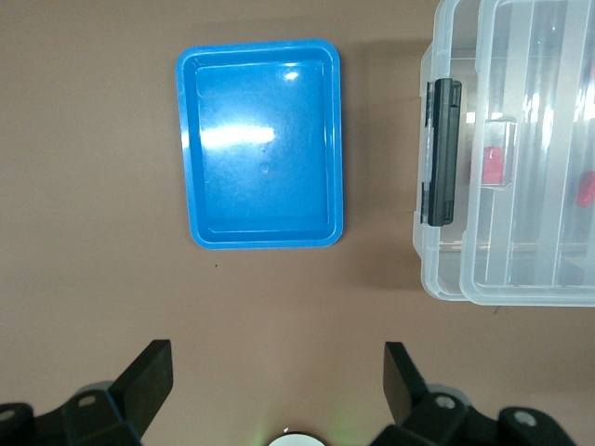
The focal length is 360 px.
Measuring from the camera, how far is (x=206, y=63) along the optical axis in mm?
587

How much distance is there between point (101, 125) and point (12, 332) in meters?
0.456

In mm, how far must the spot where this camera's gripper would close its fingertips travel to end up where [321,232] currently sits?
468

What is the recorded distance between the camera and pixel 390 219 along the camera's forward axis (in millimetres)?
631

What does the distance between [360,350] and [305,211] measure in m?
0.286

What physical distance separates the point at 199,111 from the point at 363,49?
0.291 metres

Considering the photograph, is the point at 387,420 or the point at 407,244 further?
the point at 387,420

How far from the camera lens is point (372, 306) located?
66.3 centimetres

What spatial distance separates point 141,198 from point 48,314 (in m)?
0.310

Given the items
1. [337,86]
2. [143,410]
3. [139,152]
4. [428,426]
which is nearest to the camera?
[428,426]

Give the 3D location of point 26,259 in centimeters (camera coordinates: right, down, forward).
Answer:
(-52.1, 6.2, 67.9)

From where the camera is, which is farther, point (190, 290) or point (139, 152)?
point (190, 290)

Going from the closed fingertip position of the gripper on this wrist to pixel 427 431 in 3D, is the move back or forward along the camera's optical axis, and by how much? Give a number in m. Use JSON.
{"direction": "back", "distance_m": 0.075}

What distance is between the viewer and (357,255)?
646 millimetres

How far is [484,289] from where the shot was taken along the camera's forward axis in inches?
18.50

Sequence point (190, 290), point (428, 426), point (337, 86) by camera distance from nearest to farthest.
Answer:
point (428, 426) → point (337, 86) → point (190, 290)

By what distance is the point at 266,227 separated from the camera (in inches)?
25.39

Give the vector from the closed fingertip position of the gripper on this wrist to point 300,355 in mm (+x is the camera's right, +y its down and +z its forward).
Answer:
(11, 184, 526)

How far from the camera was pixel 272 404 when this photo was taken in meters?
0.714

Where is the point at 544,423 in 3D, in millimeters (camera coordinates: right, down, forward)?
(64, 51, 93)

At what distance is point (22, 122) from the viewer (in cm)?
62.9

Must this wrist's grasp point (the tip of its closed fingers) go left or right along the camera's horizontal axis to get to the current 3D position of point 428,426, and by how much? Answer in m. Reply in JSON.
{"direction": "right", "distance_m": 0.044}

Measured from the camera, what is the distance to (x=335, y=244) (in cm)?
64.4

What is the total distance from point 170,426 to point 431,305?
580mm

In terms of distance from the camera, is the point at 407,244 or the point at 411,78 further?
the point at 407,244

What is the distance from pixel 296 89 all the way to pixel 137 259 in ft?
1.380

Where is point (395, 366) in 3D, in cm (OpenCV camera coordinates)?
(3.4, 5.0, 12.9)
